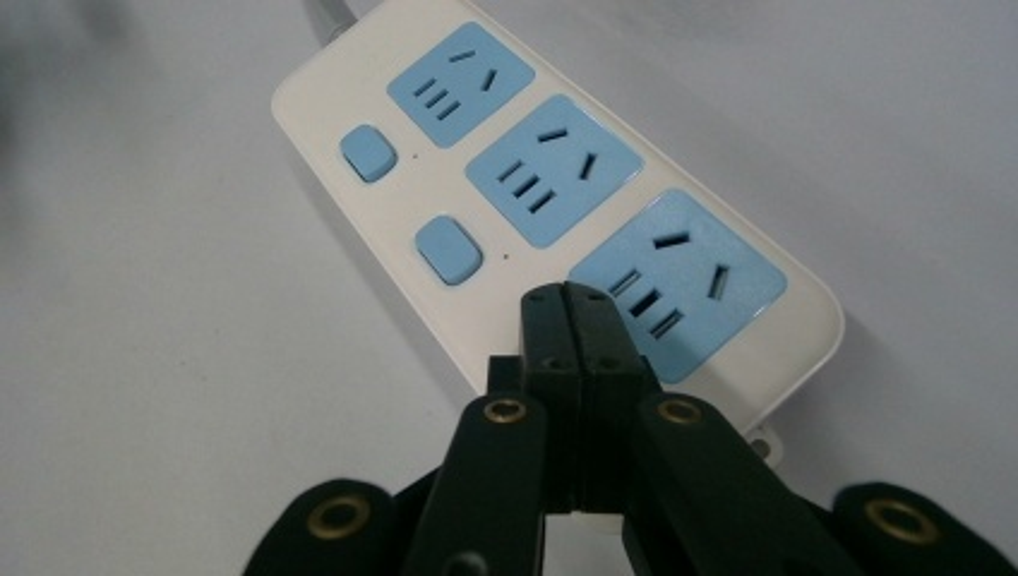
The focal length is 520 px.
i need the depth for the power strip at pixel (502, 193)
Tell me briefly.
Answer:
Somewhere near 13.1 centimeters.
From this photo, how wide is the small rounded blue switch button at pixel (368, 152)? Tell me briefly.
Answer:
Maybe 1.2 centimeters.
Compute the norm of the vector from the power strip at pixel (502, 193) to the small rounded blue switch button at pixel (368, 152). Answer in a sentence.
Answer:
I'd say 4.3 centimeters.
